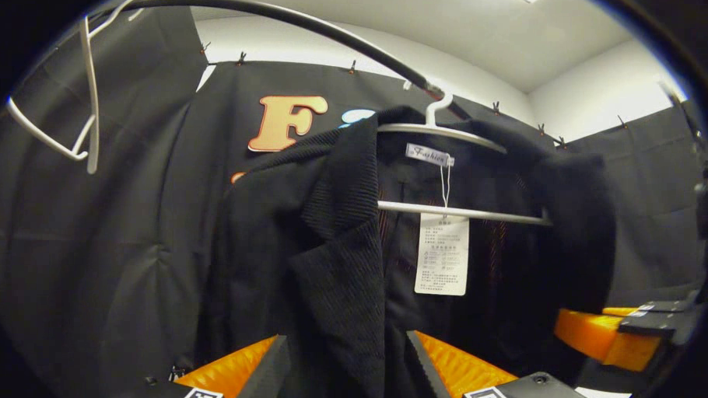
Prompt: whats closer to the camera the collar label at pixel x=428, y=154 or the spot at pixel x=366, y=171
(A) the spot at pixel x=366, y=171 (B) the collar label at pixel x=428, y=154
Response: (A) the spot at pixel x=366, y=171

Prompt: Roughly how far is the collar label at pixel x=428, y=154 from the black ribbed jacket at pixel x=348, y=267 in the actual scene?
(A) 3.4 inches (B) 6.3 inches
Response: (B) 6.3 inches

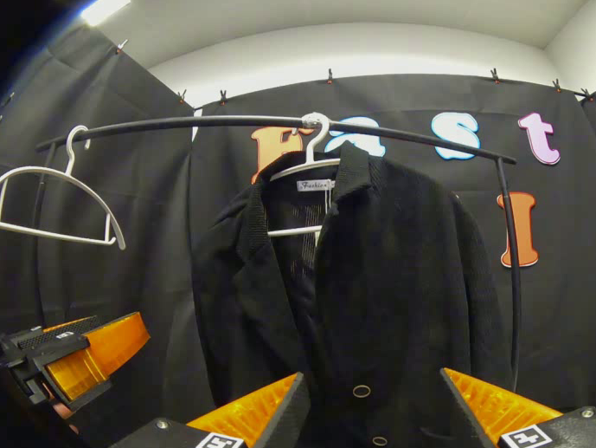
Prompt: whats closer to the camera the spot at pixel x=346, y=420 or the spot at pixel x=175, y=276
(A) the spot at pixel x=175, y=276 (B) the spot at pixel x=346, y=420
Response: (B) the spot at pixel x=346, y=420

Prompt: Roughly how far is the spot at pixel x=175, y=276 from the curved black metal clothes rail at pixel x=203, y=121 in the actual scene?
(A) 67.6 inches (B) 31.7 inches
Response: (B) 31.7 inches

